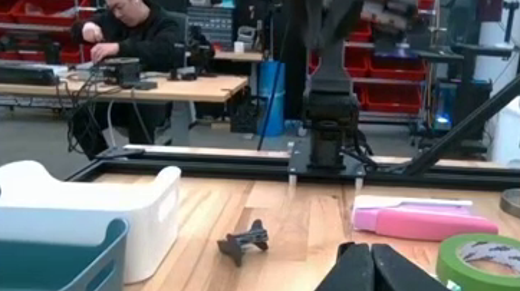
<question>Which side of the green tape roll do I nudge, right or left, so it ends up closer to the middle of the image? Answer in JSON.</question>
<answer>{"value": "right"}</answer>
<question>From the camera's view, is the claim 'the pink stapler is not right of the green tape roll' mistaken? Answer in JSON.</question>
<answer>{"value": "no"}</answer>
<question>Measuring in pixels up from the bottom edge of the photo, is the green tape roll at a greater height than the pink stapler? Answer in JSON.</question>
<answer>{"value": "no"}</answer>
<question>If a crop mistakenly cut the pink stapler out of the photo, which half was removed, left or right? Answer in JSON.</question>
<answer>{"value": "right"}</answer>
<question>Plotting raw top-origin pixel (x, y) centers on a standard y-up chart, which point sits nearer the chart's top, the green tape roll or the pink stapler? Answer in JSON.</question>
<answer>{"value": "the green tape roll"}</answer>
